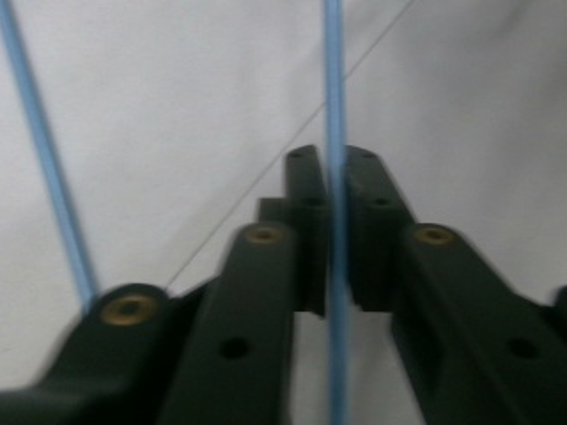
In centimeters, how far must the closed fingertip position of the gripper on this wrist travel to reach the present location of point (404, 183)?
2.8

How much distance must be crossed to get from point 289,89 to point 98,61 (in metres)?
0.061

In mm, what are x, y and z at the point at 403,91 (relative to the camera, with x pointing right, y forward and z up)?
(39, 122, 39)

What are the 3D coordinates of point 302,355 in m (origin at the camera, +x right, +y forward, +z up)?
(0.005, 0.099, -0.037)

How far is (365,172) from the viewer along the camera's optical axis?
0.086 metres

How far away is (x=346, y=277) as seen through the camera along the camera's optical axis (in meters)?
0.086

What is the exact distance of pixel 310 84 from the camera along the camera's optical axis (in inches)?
4.80

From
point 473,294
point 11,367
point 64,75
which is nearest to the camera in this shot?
point 473,294

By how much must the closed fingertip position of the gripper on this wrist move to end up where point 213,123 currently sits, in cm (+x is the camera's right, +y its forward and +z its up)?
(-3.1, 1.1, 2.3)

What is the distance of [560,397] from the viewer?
4.0 centimetres

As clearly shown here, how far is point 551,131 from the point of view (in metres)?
0.119

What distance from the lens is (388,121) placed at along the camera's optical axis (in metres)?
0.119

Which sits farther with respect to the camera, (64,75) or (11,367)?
(64,75)

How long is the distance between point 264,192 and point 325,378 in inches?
2.12

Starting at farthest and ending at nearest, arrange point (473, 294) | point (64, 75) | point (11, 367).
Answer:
point (64, 75) → point (11, 367) → point (473, 294)

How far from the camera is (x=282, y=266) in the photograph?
0.209 ft

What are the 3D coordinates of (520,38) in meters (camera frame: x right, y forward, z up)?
(0.081, 0.127, 0.060)

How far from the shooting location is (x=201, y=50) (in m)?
0.124

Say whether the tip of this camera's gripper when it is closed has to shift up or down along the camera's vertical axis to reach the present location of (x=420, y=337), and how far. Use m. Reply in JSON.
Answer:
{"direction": "down", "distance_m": 0.026}

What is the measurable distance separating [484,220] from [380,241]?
56mm

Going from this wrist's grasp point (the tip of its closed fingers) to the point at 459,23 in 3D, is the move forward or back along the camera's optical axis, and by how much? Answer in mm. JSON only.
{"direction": "forward", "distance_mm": 21}

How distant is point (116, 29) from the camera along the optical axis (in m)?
0.126

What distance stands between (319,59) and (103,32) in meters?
0.070

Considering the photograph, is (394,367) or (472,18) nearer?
(394,367)

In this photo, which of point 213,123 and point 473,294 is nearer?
point 473,294

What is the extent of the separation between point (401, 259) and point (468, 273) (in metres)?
0.013

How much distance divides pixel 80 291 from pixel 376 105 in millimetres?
102
